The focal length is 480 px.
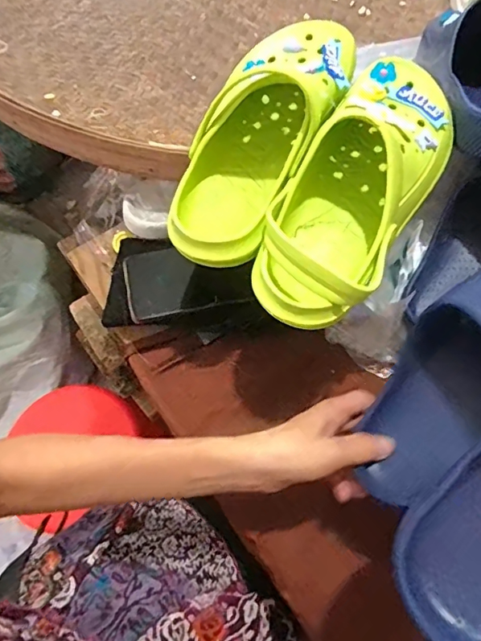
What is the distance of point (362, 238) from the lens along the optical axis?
1.413 feet

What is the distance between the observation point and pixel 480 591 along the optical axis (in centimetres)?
26.7

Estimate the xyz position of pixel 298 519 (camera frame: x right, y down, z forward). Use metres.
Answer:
(0.056, 0.193, 0.485)

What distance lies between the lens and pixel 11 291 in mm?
1108

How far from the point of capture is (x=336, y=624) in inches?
17.93

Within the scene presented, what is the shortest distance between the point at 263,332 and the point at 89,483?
0.240 m

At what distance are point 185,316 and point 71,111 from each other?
0.318 metres

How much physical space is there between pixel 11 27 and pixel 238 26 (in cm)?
33.5

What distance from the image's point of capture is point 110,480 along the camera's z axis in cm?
38.9

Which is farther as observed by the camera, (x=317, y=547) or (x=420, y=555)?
(x=317, y=547)

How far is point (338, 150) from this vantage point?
0.467 m

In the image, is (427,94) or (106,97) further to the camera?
(106,97)

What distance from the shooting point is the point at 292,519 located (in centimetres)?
48.6

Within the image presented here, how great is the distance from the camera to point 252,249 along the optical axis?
16.13 inches

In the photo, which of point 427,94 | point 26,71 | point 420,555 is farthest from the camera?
point 26,71

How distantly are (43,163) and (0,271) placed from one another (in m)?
0.370

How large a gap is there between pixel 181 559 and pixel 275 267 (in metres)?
0.338

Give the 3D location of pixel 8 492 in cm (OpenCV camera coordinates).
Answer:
(-17.9, 13.2, 38.9)

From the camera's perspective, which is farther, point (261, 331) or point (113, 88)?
point (113, 88)

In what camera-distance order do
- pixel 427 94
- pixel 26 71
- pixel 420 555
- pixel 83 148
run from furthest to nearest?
pixel 26 71
pixel 83 148
pixel 427 94
pixel 420 555

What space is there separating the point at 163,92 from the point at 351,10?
0.332 metres

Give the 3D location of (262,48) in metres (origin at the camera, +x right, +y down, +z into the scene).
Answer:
(0.023, -0.278, 0.472)

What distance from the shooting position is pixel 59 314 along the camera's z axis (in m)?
1.034
